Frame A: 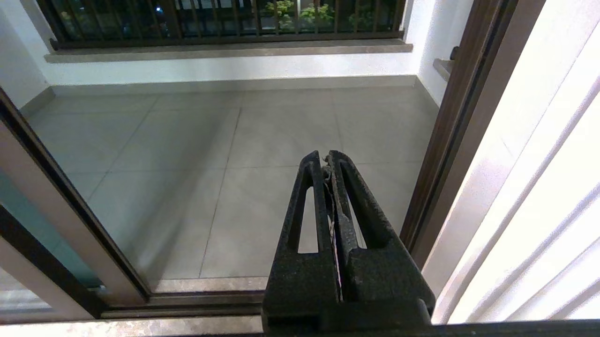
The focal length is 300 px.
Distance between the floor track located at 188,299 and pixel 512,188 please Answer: ~95.5 cm
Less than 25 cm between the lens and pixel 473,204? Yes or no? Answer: no
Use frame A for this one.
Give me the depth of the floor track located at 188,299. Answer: ~97.7 cm
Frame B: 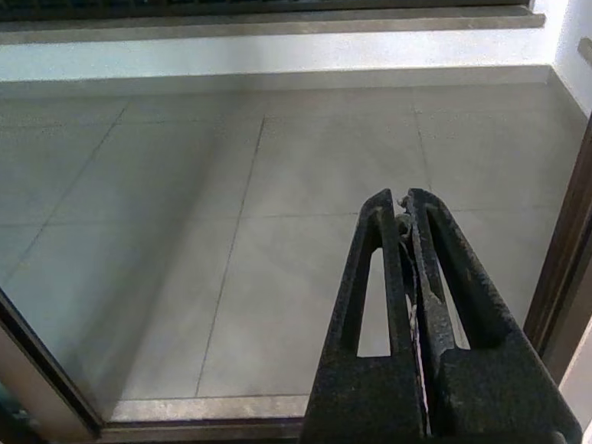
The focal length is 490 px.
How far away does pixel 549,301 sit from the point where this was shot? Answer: ~67.9 cm
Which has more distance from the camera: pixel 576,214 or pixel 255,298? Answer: pixel 255,298
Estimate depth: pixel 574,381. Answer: ~68.5 cm
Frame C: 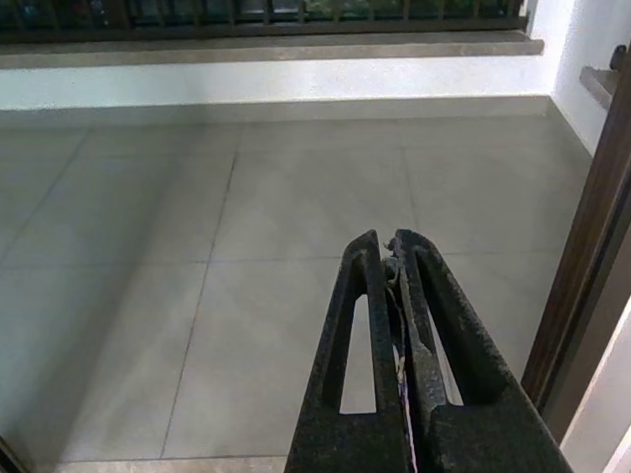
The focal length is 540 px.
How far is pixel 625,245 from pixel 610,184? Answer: ~6.3 cm
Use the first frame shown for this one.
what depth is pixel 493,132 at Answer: ~44.7 cm
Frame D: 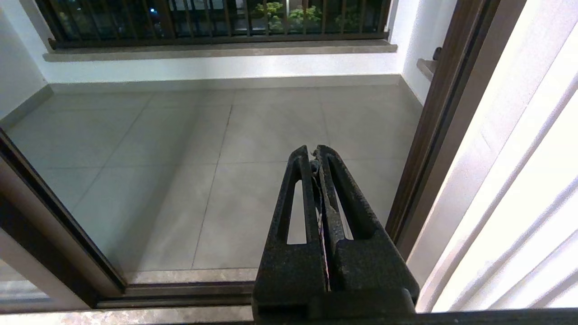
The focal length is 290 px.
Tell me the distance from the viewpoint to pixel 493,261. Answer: ~48.0 cm
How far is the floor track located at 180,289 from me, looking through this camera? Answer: ~96.5 cm
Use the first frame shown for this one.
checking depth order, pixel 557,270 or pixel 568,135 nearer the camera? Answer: pixel 568,135
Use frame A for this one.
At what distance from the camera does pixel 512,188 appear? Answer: ~43.5 cm
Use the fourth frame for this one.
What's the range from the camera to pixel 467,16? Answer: ~41.3 cm
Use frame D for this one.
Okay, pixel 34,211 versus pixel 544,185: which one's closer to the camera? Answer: pixel 544,185
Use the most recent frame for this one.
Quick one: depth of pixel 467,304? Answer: ~57.9 cm
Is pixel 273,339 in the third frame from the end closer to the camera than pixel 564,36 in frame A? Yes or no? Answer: no
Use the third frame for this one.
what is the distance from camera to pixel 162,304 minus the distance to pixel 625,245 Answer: ~88.4 cm
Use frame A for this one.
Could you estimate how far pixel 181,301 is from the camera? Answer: ~97.9 cm
